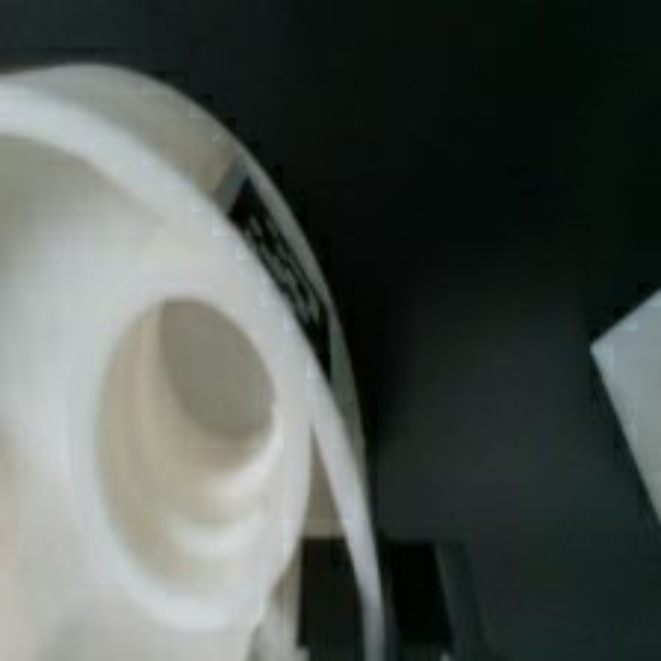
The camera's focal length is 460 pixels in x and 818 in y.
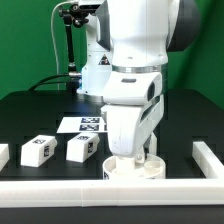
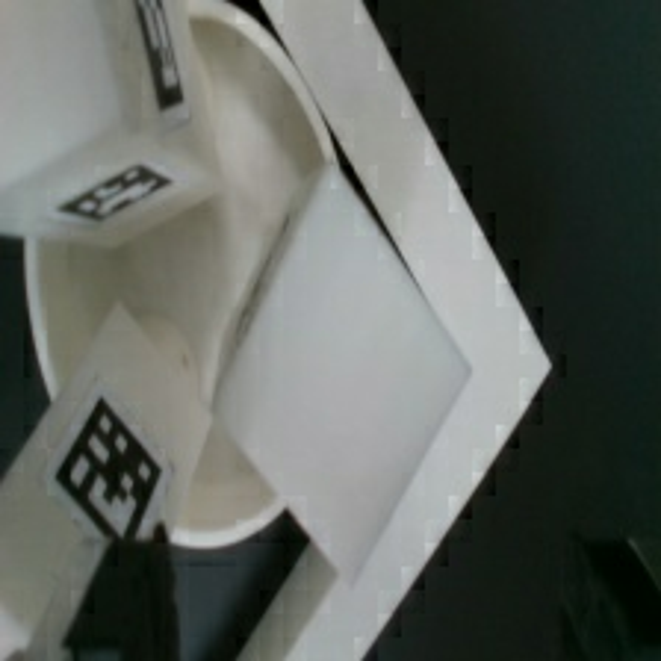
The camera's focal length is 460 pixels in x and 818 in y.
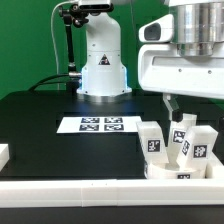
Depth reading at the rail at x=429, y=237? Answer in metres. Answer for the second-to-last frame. 0.146 metres or so.
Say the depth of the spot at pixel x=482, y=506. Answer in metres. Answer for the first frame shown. Maybe 0.105 metres.
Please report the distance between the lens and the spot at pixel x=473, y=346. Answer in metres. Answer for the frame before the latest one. Around 0.153 metres.
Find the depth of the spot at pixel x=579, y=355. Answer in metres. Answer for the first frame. I'd say 0.098 metres.
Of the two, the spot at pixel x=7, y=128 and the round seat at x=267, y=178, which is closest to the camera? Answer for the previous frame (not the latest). I'd say the spot at pixel x=7, y=128.
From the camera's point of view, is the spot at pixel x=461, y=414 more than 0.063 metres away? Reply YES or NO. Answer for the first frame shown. YES
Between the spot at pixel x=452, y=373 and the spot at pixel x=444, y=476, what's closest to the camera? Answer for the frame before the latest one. The spot at pixel x=452, y=373 is closer to the camera.
